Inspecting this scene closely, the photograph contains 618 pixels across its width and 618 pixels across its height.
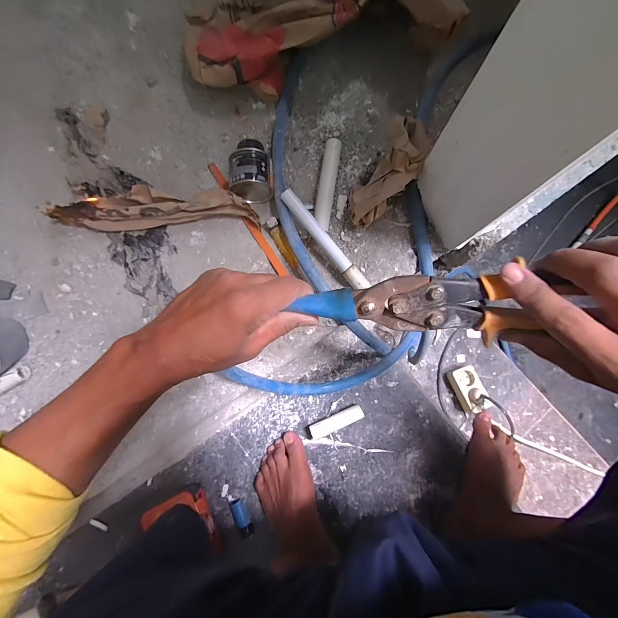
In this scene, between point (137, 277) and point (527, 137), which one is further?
point (137, 277)

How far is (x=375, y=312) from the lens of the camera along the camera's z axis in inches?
9.88

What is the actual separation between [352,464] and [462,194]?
0.482 m

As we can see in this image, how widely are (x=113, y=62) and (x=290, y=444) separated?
73.7 cm

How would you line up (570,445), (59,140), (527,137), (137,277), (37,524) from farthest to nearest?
(570,445)
(59,140)
(137,277)
(527,137)
(37,524)

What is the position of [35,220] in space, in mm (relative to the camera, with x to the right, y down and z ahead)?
(-427, -138, 473)

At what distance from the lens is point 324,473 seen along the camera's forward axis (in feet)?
1.850

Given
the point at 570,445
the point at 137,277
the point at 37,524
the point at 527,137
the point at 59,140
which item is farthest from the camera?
the point at 570,445

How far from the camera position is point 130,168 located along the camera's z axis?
49.0 centimetres

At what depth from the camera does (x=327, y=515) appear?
0.555 metres

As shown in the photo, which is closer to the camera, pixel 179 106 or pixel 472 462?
pixel 179 106

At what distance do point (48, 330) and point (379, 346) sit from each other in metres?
0.502

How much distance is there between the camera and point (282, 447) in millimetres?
549

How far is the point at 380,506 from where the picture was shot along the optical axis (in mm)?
558

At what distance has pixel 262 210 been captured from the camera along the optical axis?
48.6 cm

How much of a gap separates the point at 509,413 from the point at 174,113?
3.268ft

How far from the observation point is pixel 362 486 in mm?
561

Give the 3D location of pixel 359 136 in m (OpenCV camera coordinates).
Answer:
(0.083, -0.288, 0.496)

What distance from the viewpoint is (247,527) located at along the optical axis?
53.4 cm

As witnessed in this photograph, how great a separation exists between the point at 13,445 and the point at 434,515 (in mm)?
612

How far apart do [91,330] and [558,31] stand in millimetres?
600

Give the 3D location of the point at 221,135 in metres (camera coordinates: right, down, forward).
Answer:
(-0.148, -0.295, 0.506)
